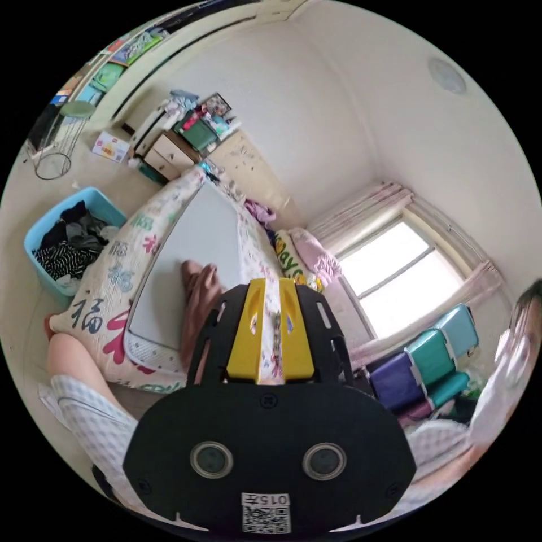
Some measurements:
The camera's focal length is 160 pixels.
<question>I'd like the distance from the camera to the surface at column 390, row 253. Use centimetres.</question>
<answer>204.5</answer>
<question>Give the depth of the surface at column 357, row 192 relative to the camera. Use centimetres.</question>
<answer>255.6</answer>
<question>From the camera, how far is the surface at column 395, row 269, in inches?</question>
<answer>74.9</answer>
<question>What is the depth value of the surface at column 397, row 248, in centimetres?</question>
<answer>200.0</answer>
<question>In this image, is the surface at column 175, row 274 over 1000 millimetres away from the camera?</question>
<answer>Nope.</answer>
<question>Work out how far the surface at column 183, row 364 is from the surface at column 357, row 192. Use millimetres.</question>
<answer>3440</answer>
